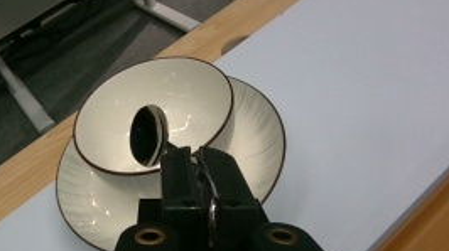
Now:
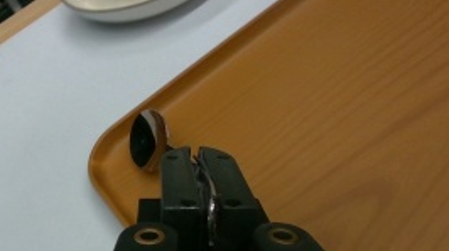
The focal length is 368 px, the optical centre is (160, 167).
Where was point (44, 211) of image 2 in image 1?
out of view
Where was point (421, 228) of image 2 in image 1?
out of view
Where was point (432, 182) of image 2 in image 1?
out of view
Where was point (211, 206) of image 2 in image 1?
on the gripper
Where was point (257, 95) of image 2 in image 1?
out of view
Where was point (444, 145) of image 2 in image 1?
out of view
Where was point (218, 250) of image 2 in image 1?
on the gripper
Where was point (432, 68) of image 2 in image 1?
out of view
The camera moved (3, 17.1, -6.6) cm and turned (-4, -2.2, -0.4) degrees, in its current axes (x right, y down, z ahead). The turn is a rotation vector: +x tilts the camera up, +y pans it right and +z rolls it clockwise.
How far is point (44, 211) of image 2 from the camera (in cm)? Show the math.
In image 1: out of view, so can't triangulate
Estimated depth ≈ 24.6 cm
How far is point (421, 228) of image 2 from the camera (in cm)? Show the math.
In image 1: out of view, so can't triangulate
Estimated depth ≈ 16.6 cm
